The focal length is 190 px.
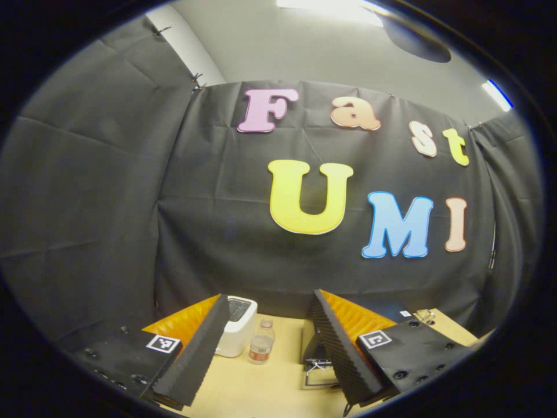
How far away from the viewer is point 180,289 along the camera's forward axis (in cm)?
74.7

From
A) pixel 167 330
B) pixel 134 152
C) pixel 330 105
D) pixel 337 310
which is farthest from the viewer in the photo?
pixel 330 105

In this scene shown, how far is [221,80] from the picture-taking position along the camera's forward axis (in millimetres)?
1876

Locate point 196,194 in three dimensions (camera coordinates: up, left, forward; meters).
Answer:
(0.074, 0.363, 0.765)

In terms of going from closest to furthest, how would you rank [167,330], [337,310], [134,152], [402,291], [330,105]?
[167,330]
[337,310]
[134,152]
[402,291]
[330,105]

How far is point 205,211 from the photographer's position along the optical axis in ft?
2.48

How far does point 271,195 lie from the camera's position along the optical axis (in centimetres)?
75.0

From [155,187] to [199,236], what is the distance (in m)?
0.33

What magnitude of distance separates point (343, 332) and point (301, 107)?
3.211ft

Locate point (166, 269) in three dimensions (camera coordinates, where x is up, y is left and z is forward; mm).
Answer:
(-336, 540, 742)

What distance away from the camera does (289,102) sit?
81.1 centimetres

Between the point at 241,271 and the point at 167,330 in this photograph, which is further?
the point at 241,271

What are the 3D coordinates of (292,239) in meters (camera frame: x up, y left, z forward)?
(-0.135, -0.054, 0.717)

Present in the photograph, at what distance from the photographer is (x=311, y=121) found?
786 millimetres

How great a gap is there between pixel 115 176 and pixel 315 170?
799 mm

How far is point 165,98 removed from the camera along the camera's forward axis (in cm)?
64.3

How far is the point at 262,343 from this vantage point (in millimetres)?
370

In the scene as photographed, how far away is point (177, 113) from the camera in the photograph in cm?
76.1

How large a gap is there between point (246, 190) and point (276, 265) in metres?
0.38

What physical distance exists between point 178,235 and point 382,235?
0.90 metres

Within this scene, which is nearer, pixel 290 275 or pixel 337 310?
pixel 337 310

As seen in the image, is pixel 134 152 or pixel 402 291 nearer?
pixel 134 152

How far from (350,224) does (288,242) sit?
267 millimetres
